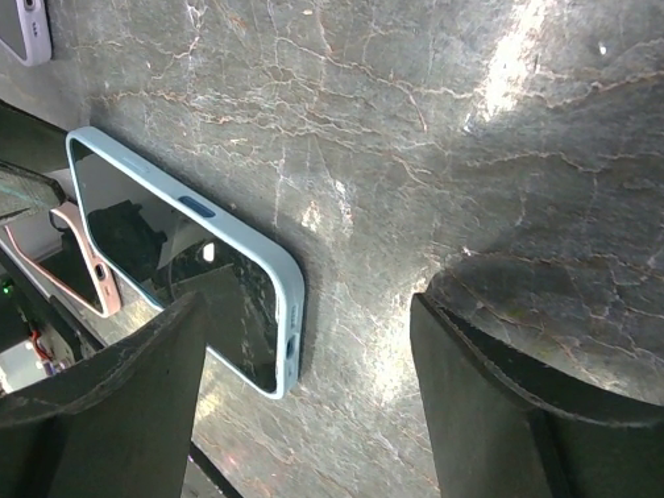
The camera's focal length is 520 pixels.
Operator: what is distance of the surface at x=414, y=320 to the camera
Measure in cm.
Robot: 14.5 cm
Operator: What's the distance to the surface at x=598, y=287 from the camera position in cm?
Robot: 11.6 cm
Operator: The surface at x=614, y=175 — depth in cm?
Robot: 10.3 cm
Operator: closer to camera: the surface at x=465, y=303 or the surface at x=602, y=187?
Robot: the surface at x=602, y=187
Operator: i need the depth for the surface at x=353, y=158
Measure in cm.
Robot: 14.6 cm
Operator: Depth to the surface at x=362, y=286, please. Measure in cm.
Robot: 16.7 cm
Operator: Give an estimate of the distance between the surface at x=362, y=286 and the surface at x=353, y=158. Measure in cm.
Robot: 4.3 cm
